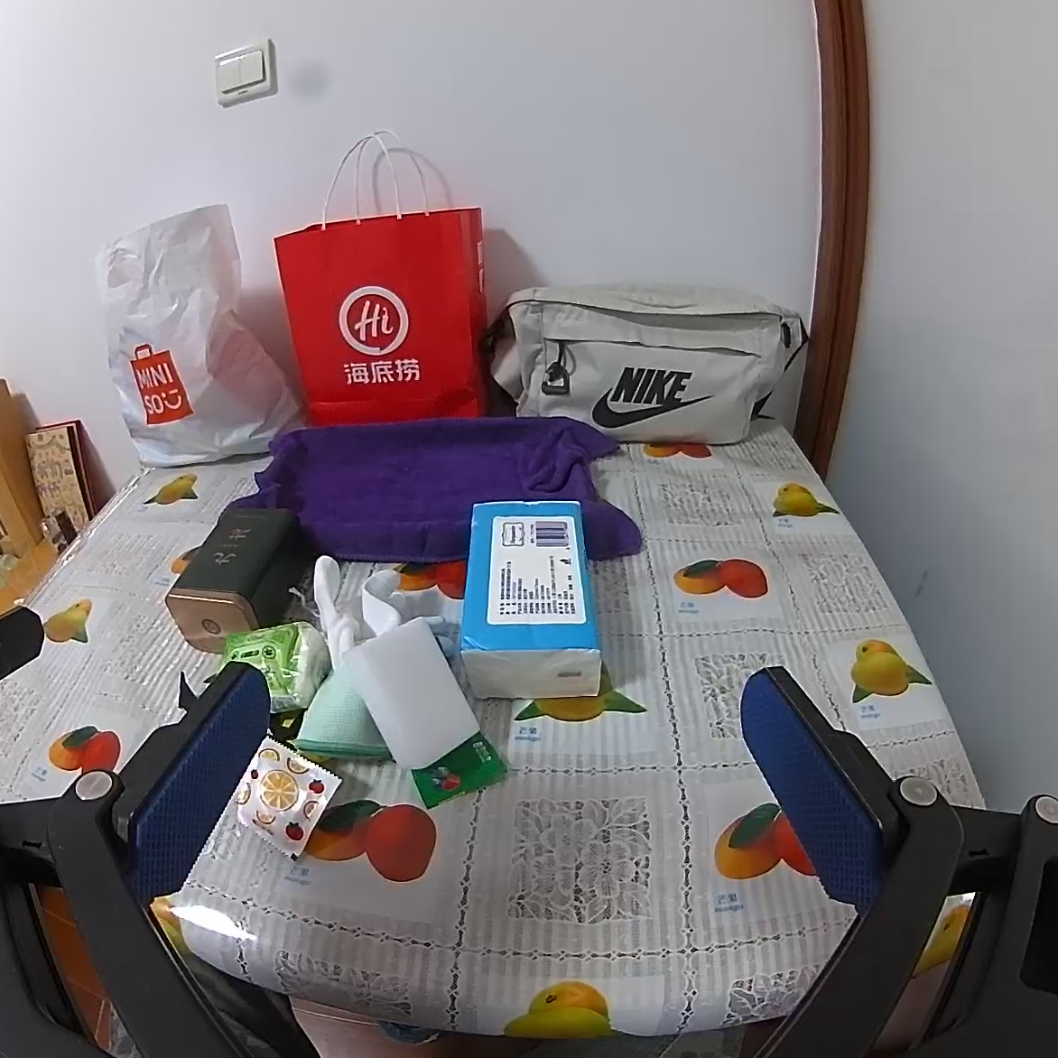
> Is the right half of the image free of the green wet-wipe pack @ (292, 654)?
Yes.
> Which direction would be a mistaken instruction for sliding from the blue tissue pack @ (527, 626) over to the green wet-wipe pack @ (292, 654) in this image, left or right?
Right.
